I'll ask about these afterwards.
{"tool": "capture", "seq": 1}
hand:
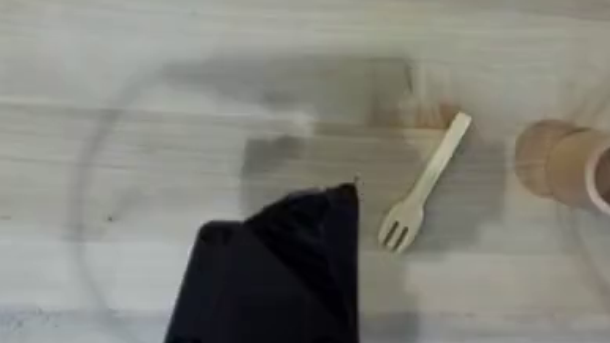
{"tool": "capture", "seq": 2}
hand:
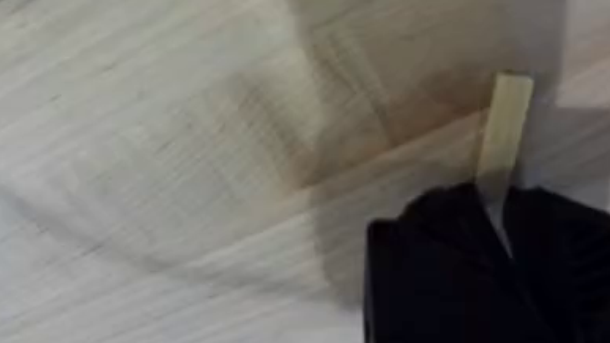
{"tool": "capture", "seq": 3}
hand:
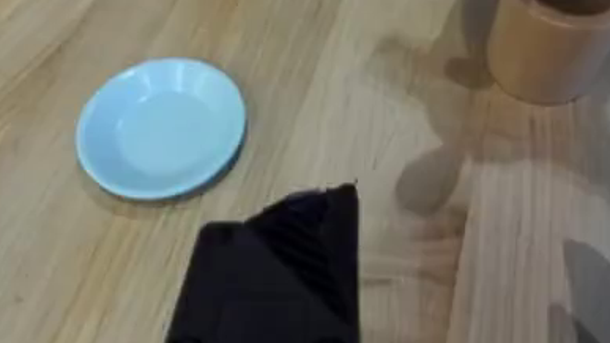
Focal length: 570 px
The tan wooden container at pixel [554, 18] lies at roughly 23.7 cm from the camera.
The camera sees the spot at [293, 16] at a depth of 32.4 cm.
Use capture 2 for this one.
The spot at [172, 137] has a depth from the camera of 19.5 cm.
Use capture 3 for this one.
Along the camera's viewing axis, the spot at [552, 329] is 23.1 cm out.
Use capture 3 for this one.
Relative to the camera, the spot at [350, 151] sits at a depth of 27.9 cm.
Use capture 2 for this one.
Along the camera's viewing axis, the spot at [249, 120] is 19.2 cm out.
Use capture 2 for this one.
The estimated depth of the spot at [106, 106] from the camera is 19.1 cm.
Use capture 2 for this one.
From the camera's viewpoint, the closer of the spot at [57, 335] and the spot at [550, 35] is the spot at [550, 35].
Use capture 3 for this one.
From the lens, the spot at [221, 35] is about 32.2 cm away.
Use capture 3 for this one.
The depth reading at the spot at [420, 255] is 25.1 cm.
